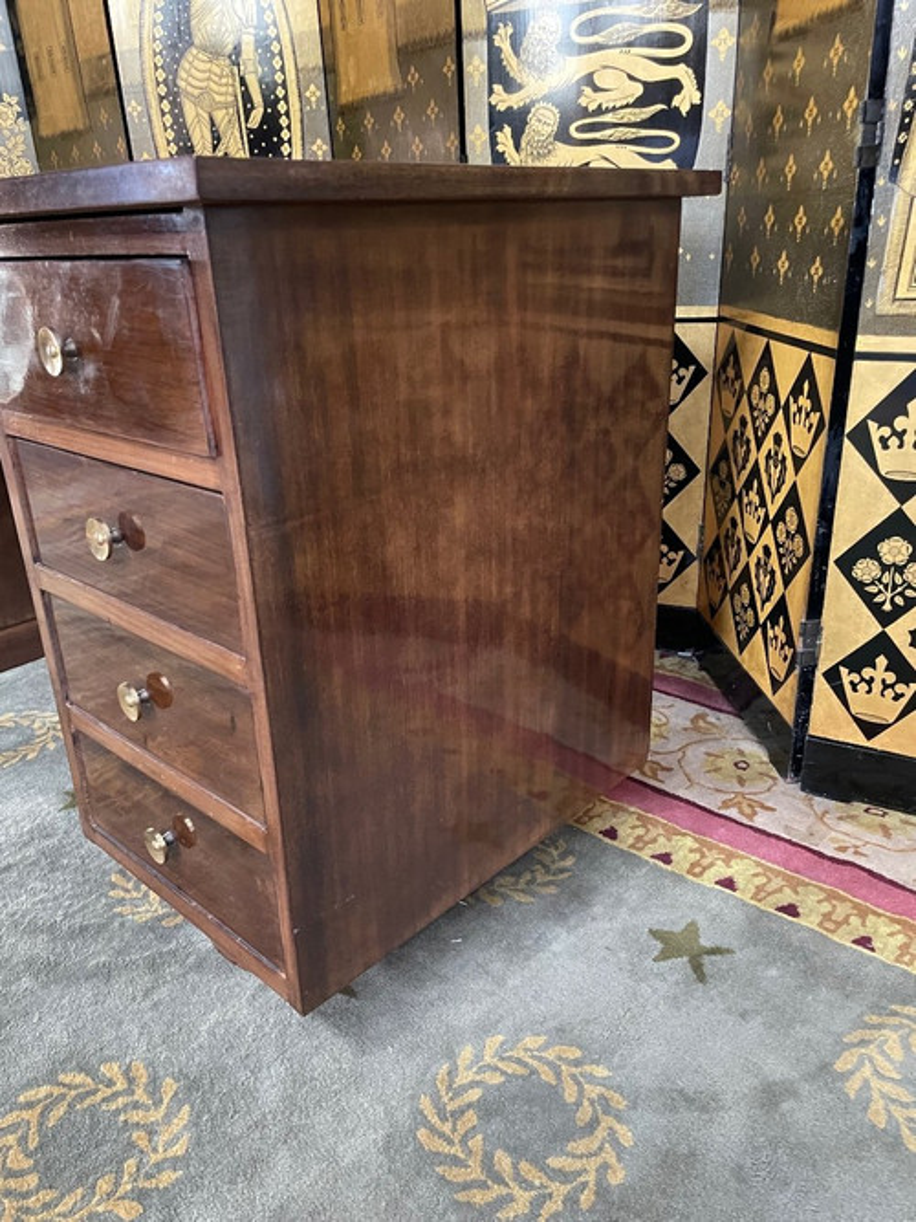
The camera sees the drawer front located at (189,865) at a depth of 4 ft.
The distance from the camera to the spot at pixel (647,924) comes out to 4 ft.
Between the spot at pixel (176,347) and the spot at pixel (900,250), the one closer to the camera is the spot at pixel (176,347).
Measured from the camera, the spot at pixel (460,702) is 4 ft away.
